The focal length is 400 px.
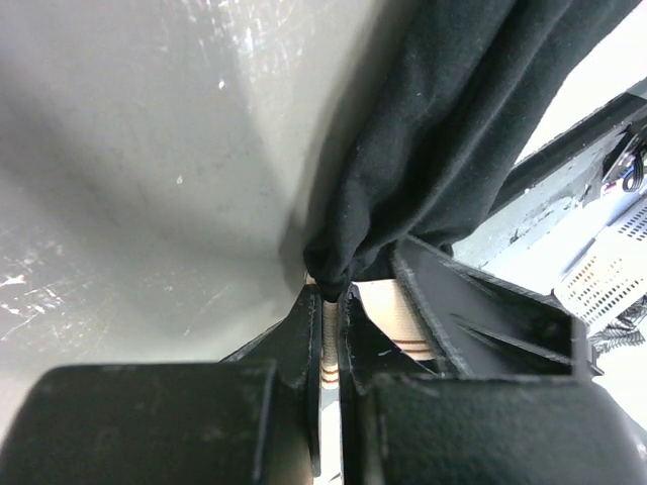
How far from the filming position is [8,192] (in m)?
0.067

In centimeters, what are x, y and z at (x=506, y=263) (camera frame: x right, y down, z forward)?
(16.0, 1.8, 35.3)

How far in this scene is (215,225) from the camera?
10.4 centimetres

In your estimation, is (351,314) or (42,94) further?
(351,314)

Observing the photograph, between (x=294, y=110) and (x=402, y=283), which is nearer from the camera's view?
(x=294, y=110)

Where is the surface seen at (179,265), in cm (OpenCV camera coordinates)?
(-4.0, 0.6, 10.5)

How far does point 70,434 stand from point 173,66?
0.061 meters

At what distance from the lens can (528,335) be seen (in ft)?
0.522

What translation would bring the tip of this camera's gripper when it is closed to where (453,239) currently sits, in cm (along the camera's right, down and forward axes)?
(5.5, -2.1, 2.9)

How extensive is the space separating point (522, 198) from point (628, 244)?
0.523m

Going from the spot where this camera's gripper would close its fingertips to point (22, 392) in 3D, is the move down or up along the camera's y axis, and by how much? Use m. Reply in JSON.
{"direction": "down", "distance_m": 0.019}

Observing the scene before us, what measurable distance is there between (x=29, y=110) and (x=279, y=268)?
8.7 centimetres

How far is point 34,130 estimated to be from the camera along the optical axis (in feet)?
0.208

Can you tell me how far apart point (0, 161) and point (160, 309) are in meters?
0.059

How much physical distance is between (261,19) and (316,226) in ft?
0.235

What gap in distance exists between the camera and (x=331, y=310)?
117 mm

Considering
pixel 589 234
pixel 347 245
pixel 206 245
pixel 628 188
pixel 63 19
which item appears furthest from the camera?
pixel 589 234

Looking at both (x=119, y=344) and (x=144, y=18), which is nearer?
(x=144, y=18)

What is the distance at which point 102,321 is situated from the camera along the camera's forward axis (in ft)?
0.332

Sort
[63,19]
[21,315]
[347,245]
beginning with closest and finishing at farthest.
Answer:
[63,19]
[21,315]
[347,245]

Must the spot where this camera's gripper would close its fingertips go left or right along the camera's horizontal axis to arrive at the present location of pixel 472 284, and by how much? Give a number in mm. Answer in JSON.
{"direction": "right", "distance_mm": 58}

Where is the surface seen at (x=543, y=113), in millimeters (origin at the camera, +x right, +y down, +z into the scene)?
(81, -49, 148)

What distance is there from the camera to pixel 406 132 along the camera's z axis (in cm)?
12.1

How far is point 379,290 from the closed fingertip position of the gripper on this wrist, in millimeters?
19

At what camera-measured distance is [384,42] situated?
0.097 m

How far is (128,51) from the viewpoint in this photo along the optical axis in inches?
2.52

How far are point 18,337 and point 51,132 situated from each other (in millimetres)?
52
